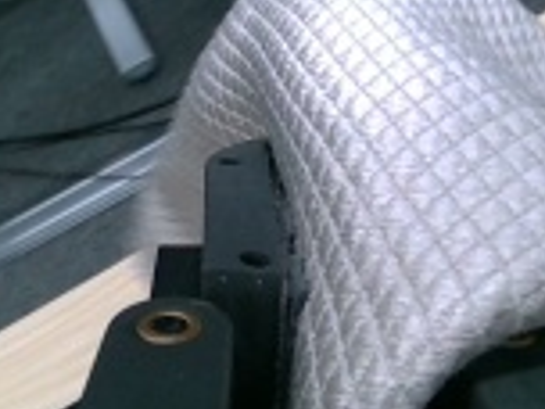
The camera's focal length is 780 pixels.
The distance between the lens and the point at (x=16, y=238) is 1327 mm.
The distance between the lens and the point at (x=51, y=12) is 1634 mm.
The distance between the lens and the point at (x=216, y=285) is 83 mm.
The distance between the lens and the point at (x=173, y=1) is 1556 mm.
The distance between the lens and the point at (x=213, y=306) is 77 mm.
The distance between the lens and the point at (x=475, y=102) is 85 mm.
